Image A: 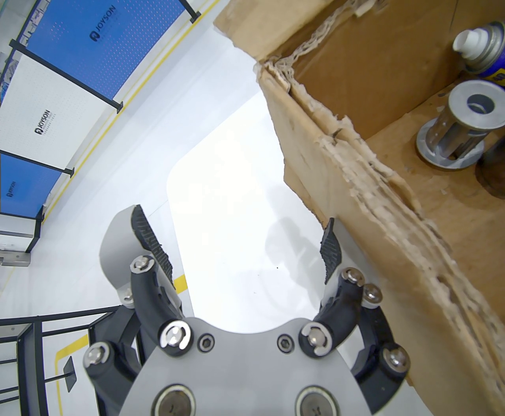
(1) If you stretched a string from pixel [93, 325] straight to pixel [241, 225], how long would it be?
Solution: around 1.34 metres
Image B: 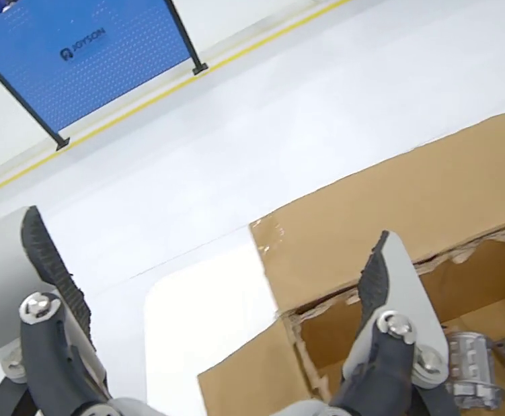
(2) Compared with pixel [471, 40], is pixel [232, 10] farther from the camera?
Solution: yes
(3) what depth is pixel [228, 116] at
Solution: around 2.17 metres
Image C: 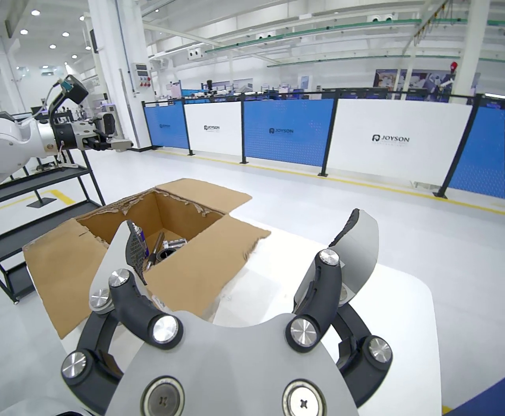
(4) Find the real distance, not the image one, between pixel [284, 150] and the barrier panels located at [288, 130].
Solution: around 0.34 metres
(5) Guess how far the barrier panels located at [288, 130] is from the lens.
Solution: around 2.91 metres
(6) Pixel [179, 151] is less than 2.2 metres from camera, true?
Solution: no
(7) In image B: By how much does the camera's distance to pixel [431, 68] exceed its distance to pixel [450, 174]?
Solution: around 1.53 metres
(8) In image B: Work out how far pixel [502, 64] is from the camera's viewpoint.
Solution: around 1.69 metres
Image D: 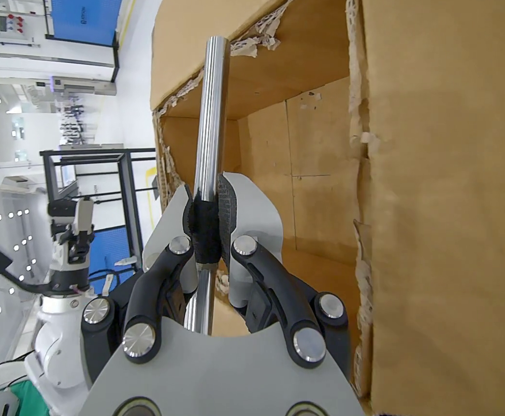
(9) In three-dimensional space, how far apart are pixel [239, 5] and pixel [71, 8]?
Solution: around 4.48 metres
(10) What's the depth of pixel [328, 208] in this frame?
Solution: around 0.30 metres
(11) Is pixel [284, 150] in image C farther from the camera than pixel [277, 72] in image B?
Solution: yes
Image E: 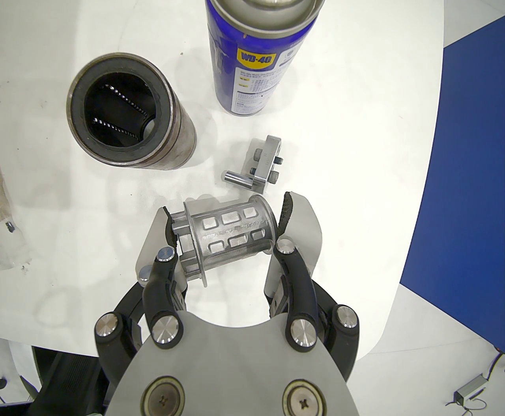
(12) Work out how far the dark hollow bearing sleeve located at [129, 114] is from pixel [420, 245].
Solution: around 0.66 metres
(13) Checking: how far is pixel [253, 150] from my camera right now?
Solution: around 0.16 metres
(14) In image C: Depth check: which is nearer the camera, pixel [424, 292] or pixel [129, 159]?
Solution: pixel [424, 292]
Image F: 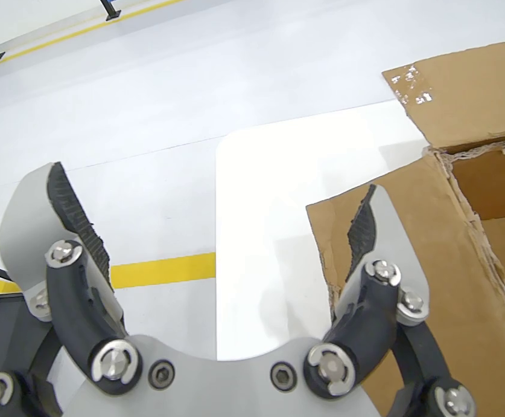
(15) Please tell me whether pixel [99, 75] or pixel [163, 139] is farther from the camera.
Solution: pixel [99, 75]
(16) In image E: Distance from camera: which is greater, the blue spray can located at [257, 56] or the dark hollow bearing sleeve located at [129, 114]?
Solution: the dark hollow bearing sleeve
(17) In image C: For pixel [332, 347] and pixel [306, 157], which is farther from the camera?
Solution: pixel [306, 157]
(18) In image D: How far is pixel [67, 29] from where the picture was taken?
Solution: around 3.07 metres
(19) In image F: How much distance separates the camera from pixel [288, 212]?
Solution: around 0.42 metres
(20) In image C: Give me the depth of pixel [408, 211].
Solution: around 2.02 metres
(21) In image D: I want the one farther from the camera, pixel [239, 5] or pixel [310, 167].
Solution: pixel [310, 167]
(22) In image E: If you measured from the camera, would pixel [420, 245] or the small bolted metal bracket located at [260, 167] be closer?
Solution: the small bolted metal bracket located at [260, 167]
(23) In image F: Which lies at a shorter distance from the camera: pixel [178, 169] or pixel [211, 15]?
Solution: pixel [178, 169]
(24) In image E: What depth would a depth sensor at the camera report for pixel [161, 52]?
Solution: around 0.14 metres
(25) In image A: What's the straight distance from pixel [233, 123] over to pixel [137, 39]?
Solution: around 2.59 metres
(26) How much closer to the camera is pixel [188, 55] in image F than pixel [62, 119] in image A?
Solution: 0.38 metres
